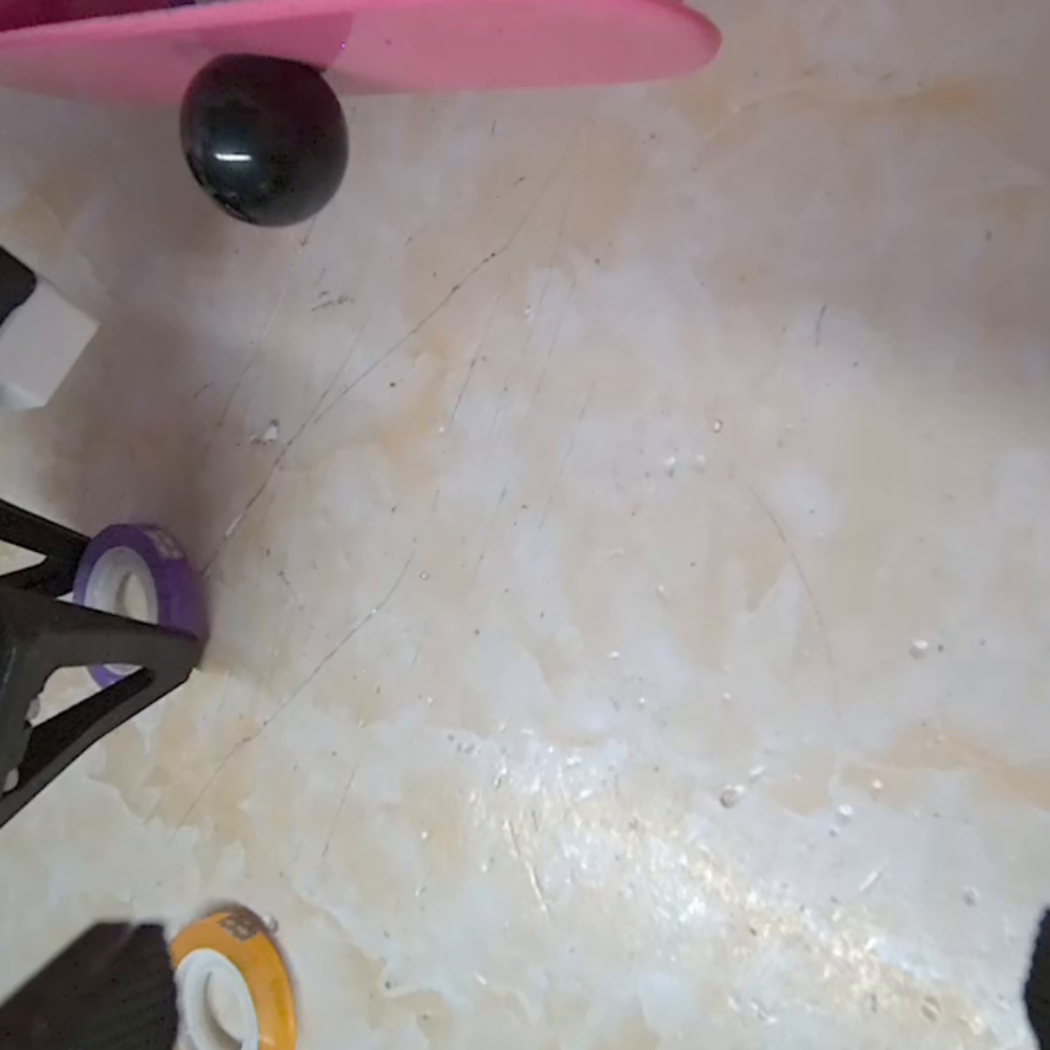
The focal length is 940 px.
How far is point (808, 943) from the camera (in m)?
0.211
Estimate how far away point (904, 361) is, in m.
0.205
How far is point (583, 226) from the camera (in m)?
0.246
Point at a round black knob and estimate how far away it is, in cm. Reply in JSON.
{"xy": [260, 106], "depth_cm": 17.2}
